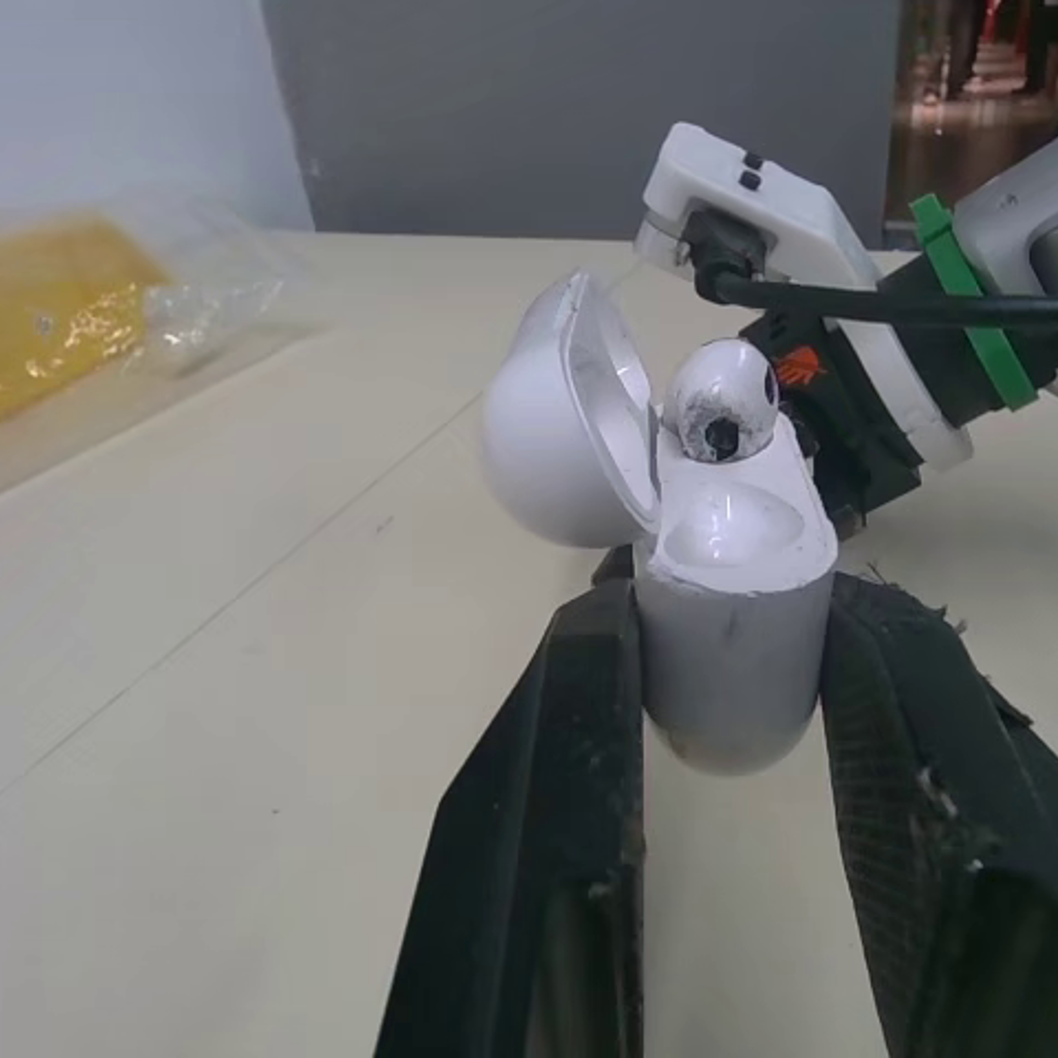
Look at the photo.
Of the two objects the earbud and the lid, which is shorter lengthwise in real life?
the earbud
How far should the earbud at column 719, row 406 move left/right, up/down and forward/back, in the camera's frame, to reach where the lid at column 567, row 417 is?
left by 0.6 in, down by 0.1 in, back by 0.3 in
